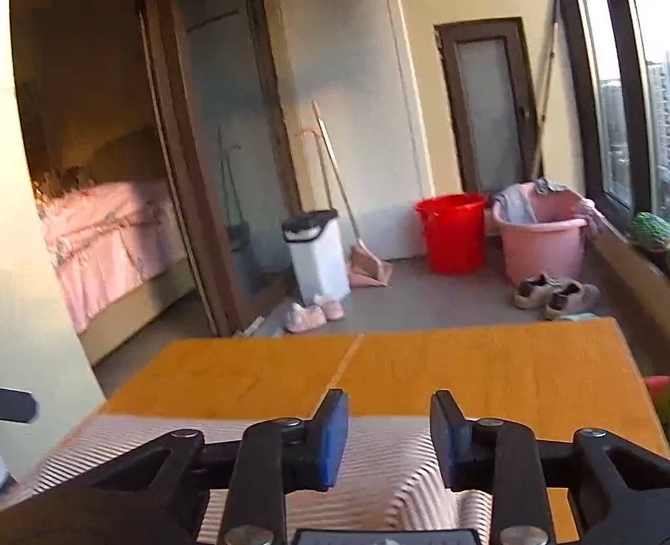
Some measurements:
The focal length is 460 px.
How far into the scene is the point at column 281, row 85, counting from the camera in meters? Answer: 2.3 meters
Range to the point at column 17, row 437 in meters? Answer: 0.7 meters
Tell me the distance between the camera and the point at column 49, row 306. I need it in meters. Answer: 0.8 meters
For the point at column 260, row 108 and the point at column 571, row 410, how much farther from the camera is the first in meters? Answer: 2.0 meters
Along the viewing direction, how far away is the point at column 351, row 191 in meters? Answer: 2.4 meters
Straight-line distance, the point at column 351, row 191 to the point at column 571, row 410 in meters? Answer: 2.1 meters
